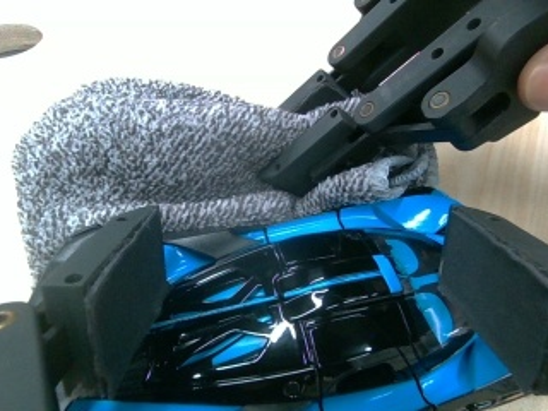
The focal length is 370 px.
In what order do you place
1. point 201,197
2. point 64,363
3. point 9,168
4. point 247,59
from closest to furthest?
point 64,363
point 201,197
point 9,168
point 247,59

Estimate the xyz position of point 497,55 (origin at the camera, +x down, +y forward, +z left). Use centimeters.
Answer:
(-3.6, 8.9, -5.3)

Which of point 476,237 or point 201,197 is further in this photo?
point 201,197

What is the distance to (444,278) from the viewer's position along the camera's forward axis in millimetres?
90

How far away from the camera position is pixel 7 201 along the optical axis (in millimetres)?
150

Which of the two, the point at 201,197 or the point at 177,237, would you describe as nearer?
the point at 177,237

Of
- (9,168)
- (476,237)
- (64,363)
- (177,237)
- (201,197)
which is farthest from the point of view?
(9,168)

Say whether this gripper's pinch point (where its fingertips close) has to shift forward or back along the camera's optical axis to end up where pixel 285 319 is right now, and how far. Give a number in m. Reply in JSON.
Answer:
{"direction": "back", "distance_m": 0.020}

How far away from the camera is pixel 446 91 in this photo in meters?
0.098

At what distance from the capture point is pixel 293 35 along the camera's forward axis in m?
0.258

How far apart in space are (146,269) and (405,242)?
70mm

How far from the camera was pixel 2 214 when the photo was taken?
0.145 metres

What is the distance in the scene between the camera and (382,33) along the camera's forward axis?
131 millimetres

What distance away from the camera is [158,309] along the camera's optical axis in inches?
3.34

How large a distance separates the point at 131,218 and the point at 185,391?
0.041 m

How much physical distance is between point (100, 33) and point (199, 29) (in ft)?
0.218

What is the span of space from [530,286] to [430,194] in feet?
0.214

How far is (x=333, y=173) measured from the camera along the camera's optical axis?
129 millimetres

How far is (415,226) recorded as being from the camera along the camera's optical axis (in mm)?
110

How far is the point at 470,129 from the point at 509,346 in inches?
2.20

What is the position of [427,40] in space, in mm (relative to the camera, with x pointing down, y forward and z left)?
(-59, 133, -55)

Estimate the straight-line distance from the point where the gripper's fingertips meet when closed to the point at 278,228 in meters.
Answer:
0.007

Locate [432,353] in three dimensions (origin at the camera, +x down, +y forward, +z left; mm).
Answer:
(37, 92, -39)

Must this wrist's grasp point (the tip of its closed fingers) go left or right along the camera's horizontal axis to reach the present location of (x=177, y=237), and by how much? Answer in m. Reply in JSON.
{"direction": "left", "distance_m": 0.035}

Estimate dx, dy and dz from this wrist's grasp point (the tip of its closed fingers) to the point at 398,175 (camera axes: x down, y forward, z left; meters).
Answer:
(-0.018, 0.015, -0.035)

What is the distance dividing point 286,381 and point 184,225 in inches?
2.25

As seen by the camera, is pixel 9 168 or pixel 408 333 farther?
pixel 9 168
